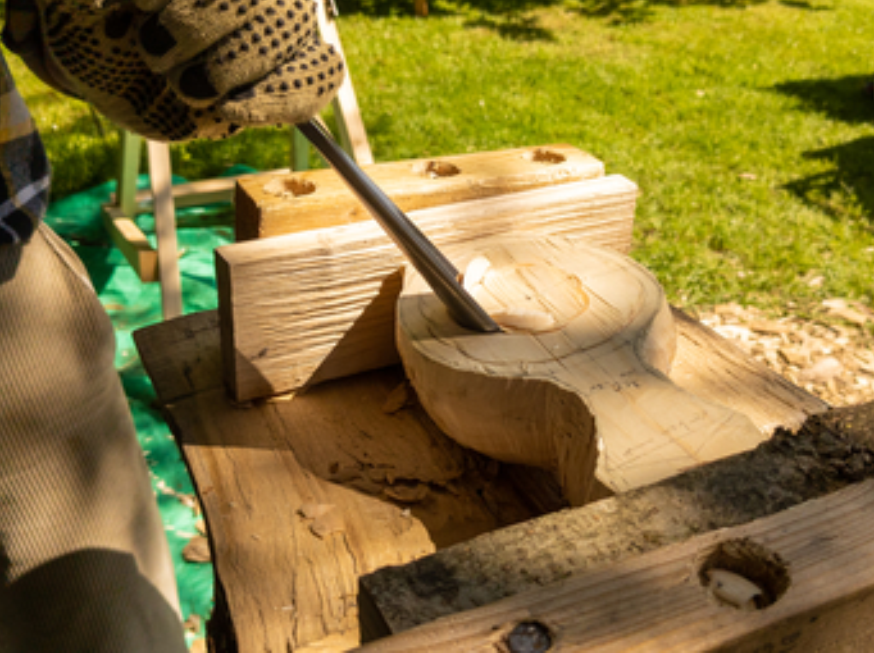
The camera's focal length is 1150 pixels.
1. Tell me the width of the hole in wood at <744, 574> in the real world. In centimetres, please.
~4.0 cm.
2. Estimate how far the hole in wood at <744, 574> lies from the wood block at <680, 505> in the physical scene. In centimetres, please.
~6.9 cm.
